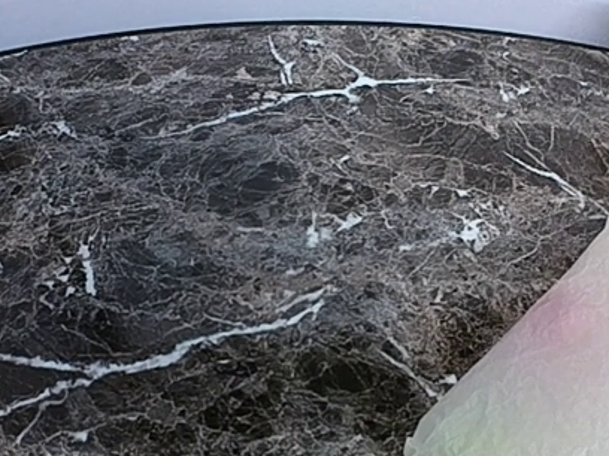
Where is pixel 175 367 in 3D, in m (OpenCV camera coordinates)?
(-0.074, 0.080, 0.280)

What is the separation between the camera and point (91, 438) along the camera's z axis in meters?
0.250

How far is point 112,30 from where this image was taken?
465 mm

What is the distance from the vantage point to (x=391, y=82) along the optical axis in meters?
0.434

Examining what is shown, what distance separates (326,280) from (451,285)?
8.5 cm

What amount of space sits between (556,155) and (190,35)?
13.52 inches

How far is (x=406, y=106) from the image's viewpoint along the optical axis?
0.419 meters

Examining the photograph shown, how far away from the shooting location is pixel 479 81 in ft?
1.488

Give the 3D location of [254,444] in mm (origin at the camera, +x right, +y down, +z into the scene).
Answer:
(-26, 118, 262)

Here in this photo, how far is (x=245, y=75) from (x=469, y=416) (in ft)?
1.043

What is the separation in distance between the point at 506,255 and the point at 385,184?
0.102m

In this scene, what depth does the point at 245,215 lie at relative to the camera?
0.342 metres

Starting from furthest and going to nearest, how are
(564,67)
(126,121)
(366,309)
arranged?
(564,67) > (126,121) > (366,309)

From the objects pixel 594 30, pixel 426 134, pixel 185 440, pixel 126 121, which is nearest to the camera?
pixel 185 440

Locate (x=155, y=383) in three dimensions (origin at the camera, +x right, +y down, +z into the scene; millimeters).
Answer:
(-84, 88, 273)

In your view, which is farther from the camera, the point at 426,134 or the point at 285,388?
the point at 426,134

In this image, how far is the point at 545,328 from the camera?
0.246 m

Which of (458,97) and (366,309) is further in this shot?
(458,97)

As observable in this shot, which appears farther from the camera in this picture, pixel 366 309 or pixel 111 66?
pixel 111 66

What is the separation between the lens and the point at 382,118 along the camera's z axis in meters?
0.408

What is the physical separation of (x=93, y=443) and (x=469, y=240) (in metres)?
0.278

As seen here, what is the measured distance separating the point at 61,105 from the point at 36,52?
0.090 meters

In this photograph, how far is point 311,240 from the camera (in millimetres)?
337
